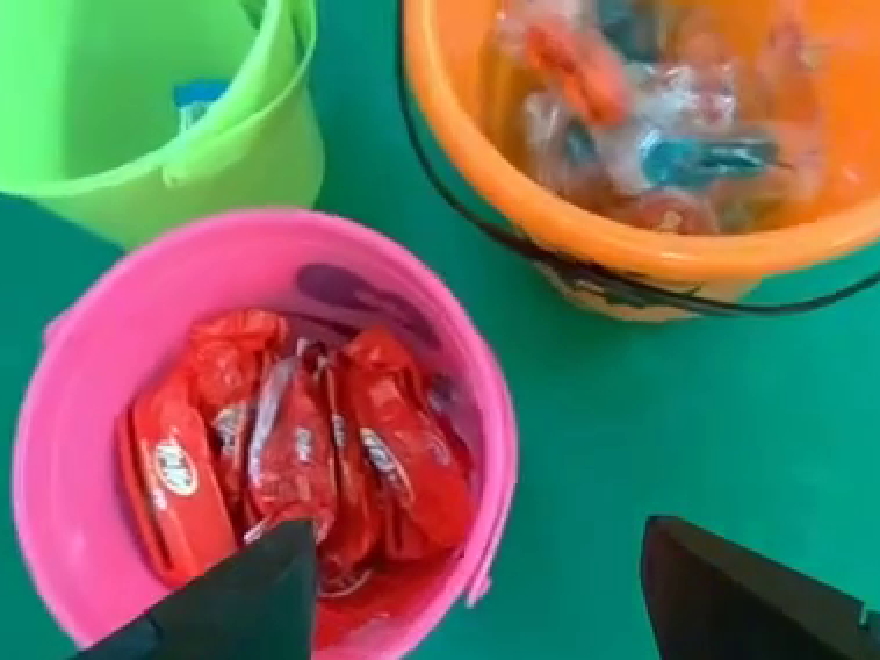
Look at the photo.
**Which way does the lime green bucket near (x=40, y=80) have to go in the picture to reach the red candy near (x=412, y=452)? Up or down?**
Down.

**Which way across the photo must the pink bucket near (x=298, y=263) be dragged so that it reaches the lime green bucket near (x=40, y=80)? Answer right or left.**
Left.

**For the lime green bucket near (x=40, y=80), the stationary target, which direction must the red candy be moved horizontally in the image?**
Left.

**The red candy doesn't move. Which direction in the frame, up or down, does the pink bucket near (x=298, y=263) have to travel to reach it?**
Down.

**Can you confirm whether the red candy is wider than 1.6 inches? Answer yes or no.**
No.

